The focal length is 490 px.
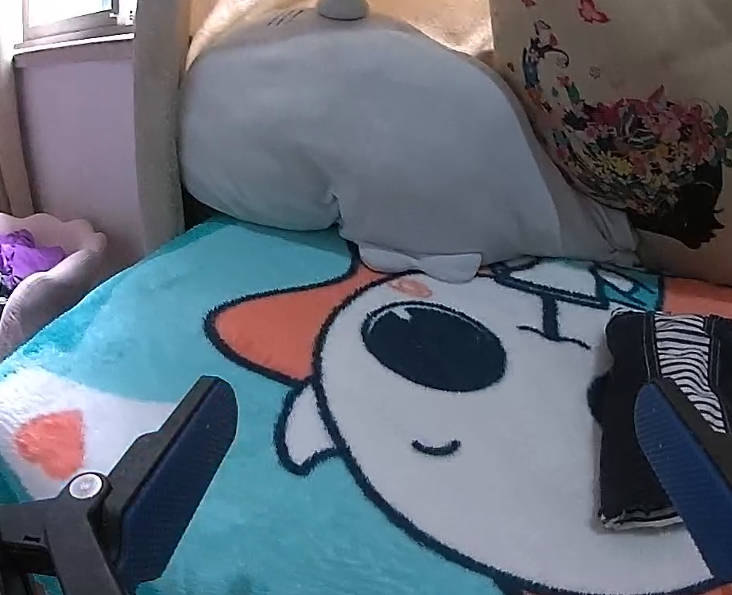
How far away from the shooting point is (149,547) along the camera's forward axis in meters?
0.074

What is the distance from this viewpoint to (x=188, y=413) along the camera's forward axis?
3.87 inches

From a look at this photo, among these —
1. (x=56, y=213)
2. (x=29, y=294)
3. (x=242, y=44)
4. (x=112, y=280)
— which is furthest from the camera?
(x=56, y=213)

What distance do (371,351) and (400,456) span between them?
3.50 inches

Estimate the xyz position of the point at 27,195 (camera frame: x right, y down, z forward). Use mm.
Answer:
(-884, -223, 1019)

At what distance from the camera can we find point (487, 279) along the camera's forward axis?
1.333 feet

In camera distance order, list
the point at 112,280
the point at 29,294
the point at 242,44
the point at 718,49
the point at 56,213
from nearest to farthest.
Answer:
1. the point at 718,49
2. the point at 112,280
3. the point at 242,44
4. the point at 29,294
5. the point at 56,213

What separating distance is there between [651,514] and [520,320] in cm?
18.9

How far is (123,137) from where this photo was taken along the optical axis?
0.758m

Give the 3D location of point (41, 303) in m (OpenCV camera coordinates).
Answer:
(-0.508, 0.026, 0.641)

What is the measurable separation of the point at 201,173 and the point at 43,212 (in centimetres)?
86.3

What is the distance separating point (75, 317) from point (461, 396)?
29.5 cm

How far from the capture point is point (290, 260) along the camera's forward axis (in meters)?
0.425

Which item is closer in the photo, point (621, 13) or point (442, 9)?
point (621, 13)

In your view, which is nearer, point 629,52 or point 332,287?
point 629,52

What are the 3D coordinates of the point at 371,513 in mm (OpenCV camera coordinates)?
(0, 107, 225)

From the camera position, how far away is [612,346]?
284mm

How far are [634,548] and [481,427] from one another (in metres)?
0.113

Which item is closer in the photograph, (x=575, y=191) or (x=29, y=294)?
(x=575, y=191)

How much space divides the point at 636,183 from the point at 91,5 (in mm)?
1106

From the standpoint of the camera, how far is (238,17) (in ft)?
1.435

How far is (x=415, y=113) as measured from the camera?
1.196 feet

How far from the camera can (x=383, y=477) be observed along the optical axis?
243 mm
